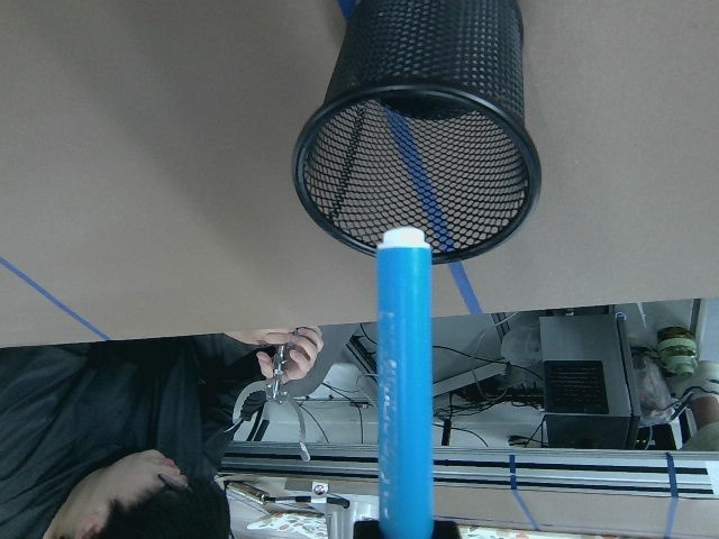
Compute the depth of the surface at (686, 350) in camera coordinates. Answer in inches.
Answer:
~60.8 in
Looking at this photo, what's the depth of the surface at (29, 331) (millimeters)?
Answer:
~601 mm
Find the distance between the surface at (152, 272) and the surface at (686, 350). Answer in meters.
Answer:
~1.611 m
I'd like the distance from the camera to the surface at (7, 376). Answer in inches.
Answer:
~30.3 in
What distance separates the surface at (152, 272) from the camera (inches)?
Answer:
~17.8 in
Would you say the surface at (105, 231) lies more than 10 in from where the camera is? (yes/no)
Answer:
Yes
